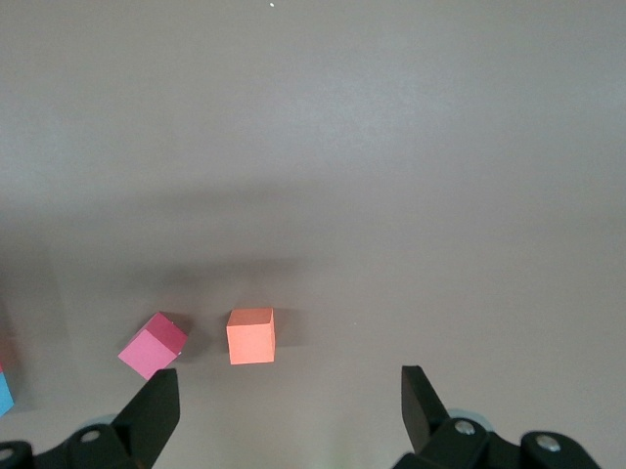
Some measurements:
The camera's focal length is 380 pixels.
How far into the scene is the spot at 67,138, counting from the camera?
[1] 288 mm [2] 511 mm
[2] 511 mm
I'd like the distance from the camera to the spot at 419,425.
[1] 127 mm [2] 85 mm
[1] 127 mm
distance from camera to the spot at 184,218?
[1] 149 mm [2] 285 mm [3] 545 mm
[3] 545 mm
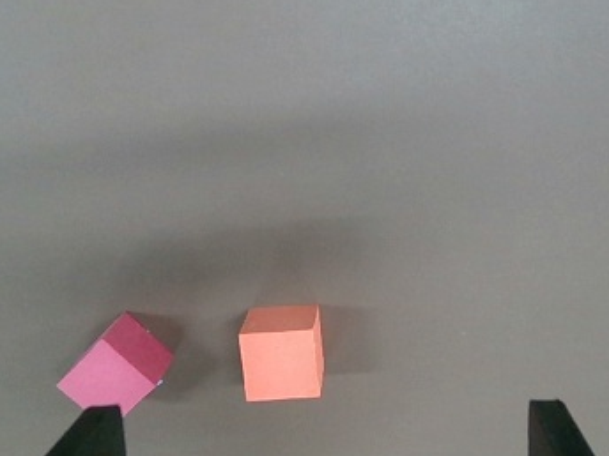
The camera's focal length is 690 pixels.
How far into the scene is the spot at 553,193, counting from the camera?
[1] 314 mm [2] 576 mm
[2] 576 mm
I'd like the distance from the camera to the spot at 292,315.
[1] 343 mm [2] 1058 mm [3] 602 mm [4] 1858 mm
[3] 602 mm
distance from camera to the spot at 354,294?
[1] 864 mm [2] 617 mm [3] 1209 mm
[2] 617 mm
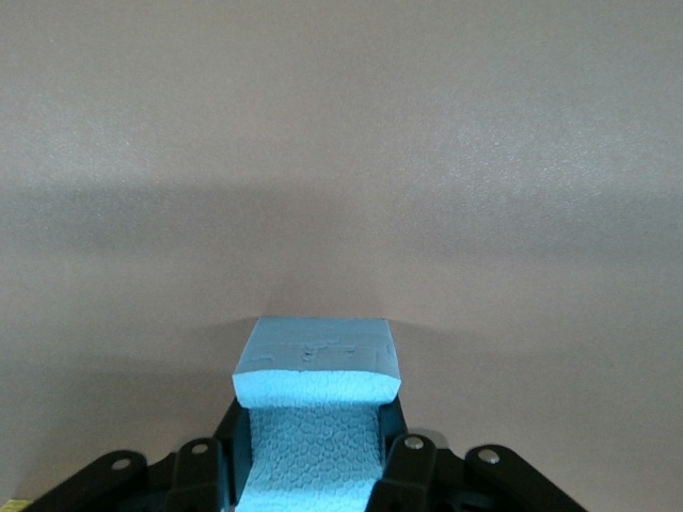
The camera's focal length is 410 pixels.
How far into the scene is the spot at 410,314, counting from the camera?
[1] 426 mm [2] 195 mm [3] 2033 mm [4] 931 mm
[2] 195 mm
I'd like the distance from the camera to the spot at 360,189.
[1] 375 mm [2] 185 mm [3] 45 mm [4] 91 mm
[2] 185 mm
distance from camera to the spot at 377,299?
[1] 45 mm [2] 194 mm [3] 119 mm [4] 73 mm
[2] 194 mm
